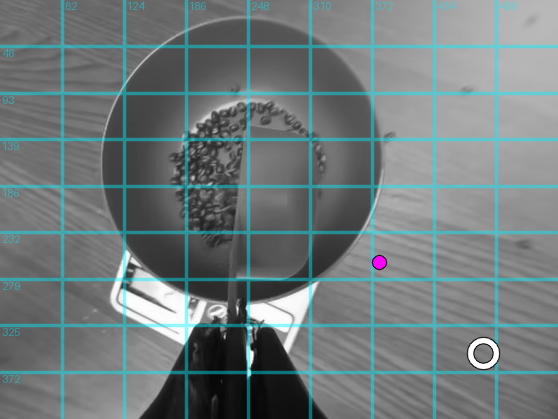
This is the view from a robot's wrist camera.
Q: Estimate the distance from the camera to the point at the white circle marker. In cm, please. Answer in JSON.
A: {"answer_cm": 29.7}
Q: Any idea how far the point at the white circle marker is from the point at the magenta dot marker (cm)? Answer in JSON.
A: {"answer_cm": 10.0}
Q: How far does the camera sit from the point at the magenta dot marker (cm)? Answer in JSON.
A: {"answer_cm": 30.7}
